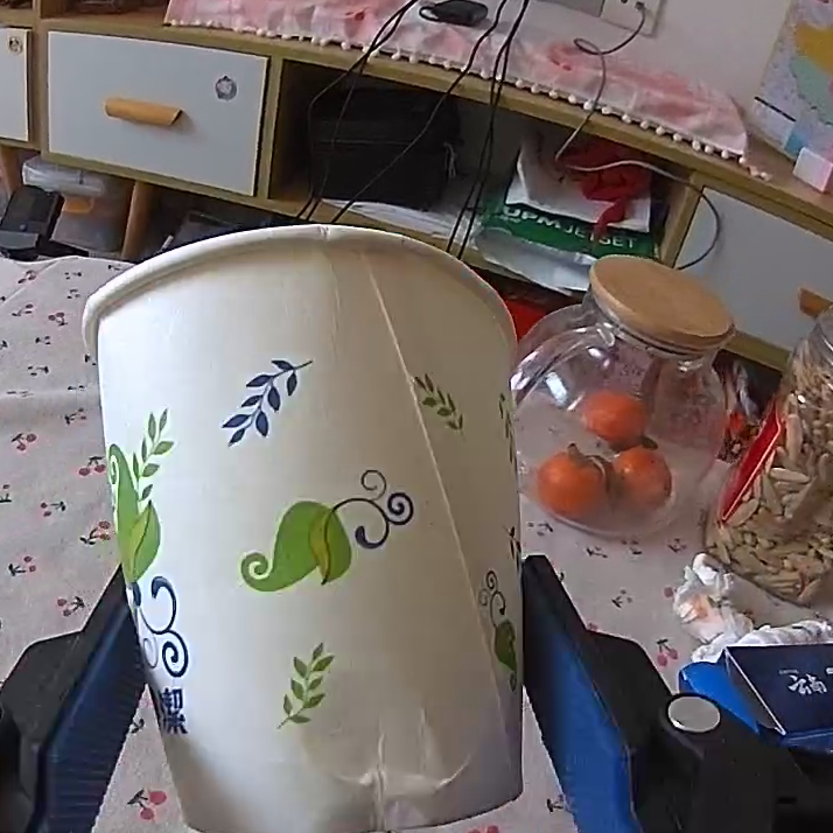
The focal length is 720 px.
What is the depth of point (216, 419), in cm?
9.2
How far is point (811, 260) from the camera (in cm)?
75.7
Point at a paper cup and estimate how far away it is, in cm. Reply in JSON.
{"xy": [306, 407], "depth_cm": 9.1}
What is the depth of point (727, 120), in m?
0.77
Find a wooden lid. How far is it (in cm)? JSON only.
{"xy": [643, 296], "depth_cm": 35.3}
